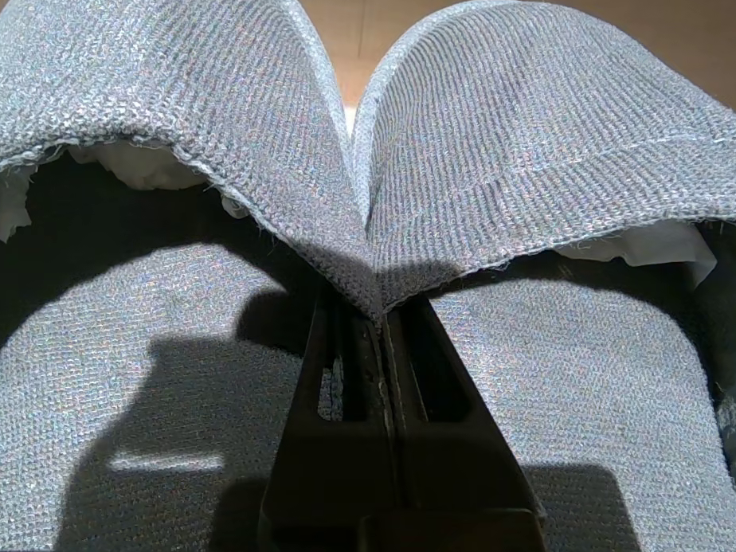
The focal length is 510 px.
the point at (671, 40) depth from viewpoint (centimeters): 70.2
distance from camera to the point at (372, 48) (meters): 0.654
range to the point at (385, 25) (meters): 0.659
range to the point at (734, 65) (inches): 27.9
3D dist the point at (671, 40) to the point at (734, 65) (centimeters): 8.8
